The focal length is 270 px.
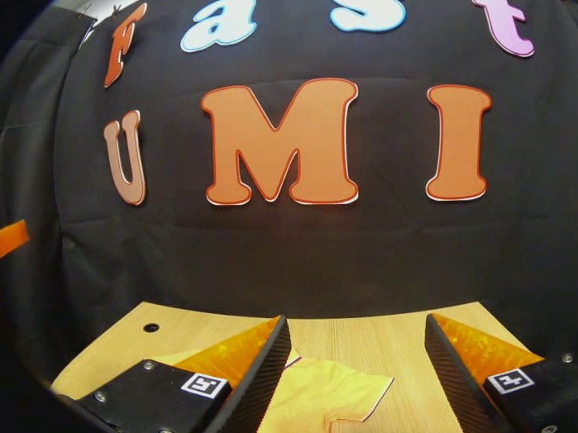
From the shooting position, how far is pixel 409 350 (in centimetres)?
49.2

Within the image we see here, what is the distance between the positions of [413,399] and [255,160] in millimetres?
634

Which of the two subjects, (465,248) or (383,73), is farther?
(465,248)

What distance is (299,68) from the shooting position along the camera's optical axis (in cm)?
50.1

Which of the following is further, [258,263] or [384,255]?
[258,263]

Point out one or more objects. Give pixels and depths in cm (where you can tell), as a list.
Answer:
- booth wall (349, 263): 61.5 cm
- shirt (308, 420)

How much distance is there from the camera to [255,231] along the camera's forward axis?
62.7cm

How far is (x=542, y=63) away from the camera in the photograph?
353mm

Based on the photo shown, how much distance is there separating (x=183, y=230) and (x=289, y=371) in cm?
46.0

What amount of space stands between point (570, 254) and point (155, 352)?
4.189 ft

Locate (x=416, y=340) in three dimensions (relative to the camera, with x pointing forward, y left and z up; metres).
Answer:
(0.520, -0.283, -0.347)

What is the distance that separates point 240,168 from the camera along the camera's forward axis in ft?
1.90

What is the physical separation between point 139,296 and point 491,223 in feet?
3.59

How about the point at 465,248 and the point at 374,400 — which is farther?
the point at 465,248

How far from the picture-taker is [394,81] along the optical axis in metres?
0.47

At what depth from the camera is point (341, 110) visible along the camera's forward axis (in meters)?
0.51

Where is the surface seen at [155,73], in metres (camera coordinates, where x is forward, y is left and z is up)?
(0.559, 0.397, 0.420)

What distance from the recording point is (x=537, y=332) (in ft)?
1.77
